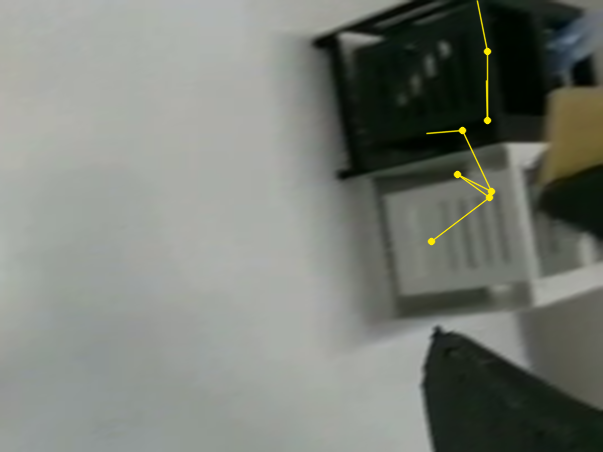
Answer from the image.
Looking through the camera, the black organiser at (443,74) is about 60 centimetres away.
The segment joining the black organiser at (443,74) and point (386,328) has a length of 19 centimetres.
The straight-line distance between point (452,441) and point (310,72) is 53 centimetres.
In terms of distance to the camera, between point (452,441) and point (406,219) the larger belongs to point (406,219).
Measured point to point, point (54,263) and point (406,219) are 28 centimetres apart.
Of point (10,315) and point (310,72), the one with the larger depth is point (310,72).
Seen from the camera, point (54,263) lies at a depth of 44 centimetres.
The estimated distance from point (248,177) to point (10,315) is 20 centimetres.
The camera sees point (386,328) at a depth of 67 centimetres.
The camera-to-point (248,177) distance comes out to 57 centimetres.
